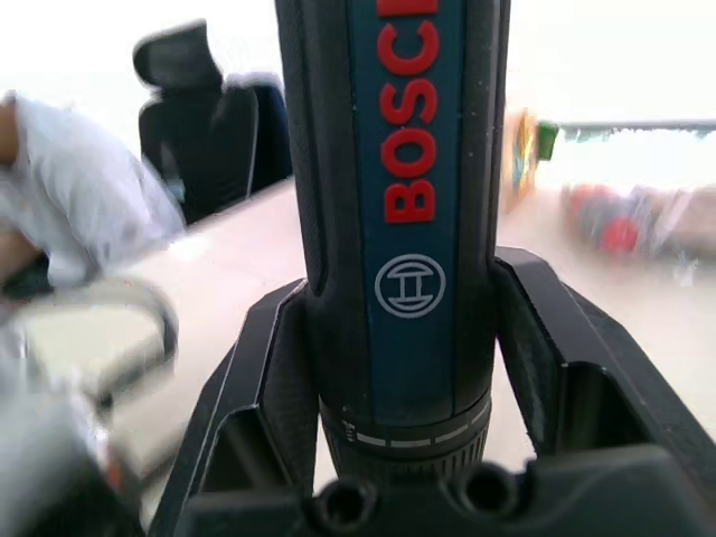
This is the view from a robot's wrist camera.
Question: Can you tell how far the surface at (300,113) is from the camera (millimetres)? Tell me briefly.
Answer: 65 mm from the camera.

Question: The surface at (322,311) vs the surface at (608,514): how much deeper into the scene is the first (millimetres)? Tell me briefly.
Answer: By about 37 mm.

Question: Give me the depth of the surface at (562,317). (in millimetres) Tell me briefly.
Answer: Close to 63 mm.

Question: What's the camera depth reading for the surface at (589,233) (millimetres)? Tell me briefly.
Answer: 444 mm or so.

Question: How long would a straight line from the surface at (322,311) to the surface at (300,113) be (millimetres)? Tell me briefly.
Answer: I'd say 33 mm.

